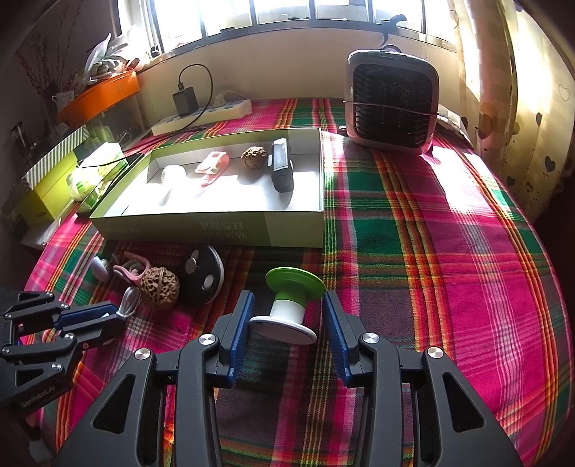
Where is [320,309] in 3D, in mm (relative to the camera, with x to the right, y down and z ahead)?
(22, 42, 131)

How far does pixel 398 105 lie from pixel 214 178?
229 millimetres

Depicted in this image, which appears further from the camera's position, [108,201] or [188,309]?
[108,201]

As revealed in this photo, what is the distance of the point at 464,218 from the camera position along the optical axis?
16.4 centimetres

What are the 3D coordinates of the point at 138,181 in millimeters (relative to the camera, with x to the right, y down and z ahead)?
(-199, -81, 245)

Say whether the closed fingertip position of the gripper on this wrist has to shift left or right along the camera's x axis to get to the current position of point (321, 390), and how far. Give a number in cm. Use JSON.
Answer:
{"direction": "right", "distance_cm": 1.8}

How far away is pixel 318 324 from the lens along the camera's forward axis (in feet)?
0.409

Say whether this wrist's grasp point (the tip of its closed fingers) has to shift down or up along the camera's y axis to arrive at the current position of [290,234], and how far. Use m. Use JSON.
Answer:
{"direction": "up", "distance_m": 0.041}

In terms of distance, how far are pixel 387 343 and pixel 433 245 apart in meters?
0.116

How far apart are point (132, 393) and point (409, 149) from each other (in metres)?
0.317

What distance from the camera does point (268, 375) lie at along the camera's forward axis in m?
0.107

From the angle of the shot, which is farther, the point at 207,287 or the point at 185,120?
the point at 185,120

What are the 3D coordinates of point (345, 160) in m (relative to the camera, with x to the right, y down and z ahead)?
(0.070, -0.094, 0.239)

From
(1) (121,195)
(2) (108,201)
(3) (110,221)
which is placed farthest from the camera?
(1) (121,195)

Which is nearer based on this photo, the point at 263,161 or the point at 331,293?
the point at 331,293

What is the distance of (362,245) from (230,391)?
133 mm

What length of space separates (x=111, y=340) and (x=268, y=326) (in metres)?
0.134

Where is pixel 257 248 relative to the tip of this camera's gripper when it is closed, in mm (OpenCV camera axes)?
(-22, -31, 37)

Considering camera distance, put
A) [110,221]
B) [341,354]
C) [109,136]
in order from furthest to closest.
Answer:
[109,136] → [110,221] → [341,354]

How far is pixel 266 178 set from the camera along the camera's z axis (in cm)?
22.6

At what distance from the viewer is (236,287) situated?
5.77 inches

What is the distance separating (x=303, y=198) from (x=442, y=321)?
0.152 m

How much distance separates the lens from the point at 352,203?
19.0 cm

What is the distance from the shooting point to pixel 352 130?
0.805 ft

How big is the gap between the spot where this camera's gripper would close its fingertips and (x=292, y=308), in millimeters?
27

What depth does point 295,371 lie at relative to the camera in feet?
0.350

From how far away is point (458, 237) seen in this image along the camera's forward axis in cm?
15.1
